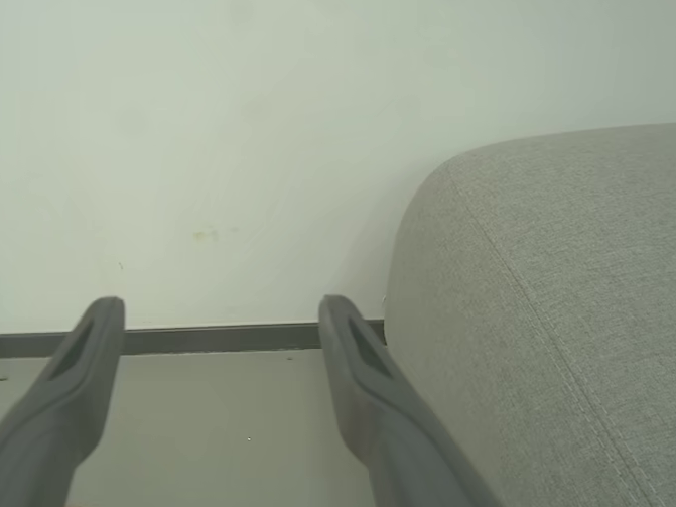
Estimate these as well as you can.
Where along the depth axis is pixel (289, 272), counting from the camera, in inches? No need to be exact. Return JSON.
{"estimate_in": 26}
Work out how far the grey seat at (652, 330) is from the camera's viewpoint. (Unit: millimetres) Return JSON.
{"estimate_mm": 266}
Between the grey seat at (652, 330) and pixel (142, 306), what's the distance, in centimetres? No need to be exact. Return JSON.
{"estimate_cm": 59}
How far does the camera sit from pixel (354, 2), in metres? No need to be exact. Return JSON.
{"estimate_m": 0.49}
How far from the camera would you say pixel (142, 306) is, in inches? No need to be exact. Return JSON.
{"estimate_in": 26}
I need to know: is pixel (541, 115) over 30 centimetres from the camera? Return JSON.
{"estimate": true}
